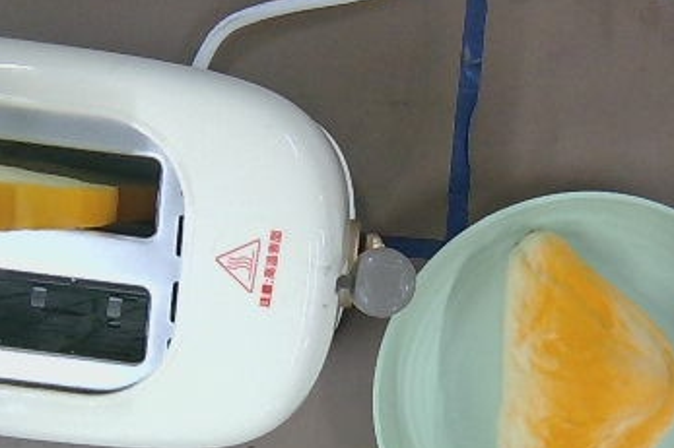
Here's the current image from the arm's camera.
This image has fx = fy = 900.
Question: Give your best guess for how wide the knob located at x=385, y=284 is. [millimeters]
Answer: I'd estimate 22 mm.

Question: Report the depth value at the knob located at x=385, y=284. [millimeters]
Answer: Depth: 313 mm.

